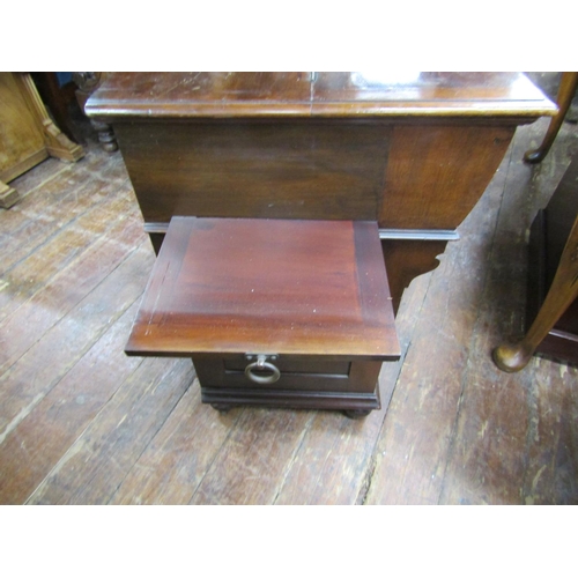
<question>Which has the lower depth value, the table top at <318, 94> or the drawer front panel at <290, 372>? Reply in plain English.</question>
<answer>The table top, it seems.</answer>
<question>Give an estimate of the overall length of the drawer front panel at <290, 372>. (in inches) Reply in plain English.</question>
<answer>I'd say 13.7in.</answer>
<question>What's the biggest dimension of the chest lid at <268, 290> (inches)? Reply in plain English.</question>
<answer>It comes to about 15.8in.</answer>
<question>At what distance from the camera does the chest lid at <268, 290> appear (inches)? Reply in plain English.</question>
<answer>33.3in, roughly.</answer>
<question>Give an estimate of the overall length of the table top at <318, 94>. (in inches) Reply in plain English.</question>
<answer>Somewhere around 28.3in.</answer>
